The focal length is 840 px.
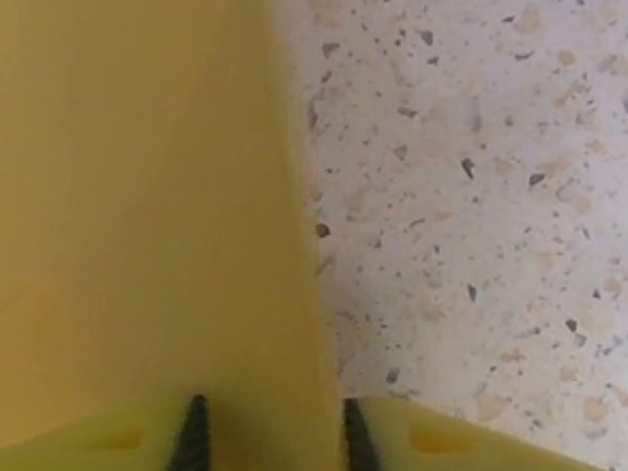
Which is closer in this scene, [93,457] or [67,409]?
[93,457]

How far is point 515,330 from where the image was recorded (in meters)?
0.116

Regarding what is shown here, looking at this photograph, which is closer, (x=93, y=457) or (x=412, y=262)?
(x=93, y=457)

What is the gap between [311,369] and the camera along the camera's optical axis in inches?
4.76

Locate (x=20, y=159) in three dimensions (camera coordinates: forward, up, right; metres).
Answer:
(0.126, 0.012, -0.045)

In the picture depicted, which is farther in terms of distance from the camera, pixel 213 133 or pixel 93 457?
pixel 213 133

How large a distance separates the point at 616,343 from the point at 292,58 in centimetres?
5.8

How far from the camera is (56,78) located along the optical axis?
0.407 ft

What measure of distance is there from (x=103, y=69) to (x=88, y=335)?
0.040m

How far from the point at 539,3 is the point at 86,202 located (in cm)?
7.2

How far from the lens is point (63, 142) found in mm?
125

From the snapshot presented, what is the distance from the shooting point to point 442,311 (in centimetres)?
11.8

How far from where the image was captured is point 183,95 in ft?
0.400

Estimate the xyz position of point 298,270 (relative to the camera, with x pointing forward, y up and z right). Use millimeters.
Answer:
(121, -5, -2)

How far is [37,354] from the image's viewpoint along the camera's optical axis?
0.423 ft

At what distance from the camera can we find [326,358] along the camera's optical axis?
0.397 ft

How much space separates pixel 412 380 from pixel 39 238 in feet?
0.195

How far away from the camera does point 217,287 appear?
0.403 ft

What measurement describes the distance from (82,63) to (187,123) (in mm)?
19

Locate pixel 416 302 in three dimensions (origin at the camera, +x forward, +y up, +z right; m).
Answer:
(0.118, -0.009, 0.014)

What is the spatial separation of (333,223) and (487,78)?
0.096ft
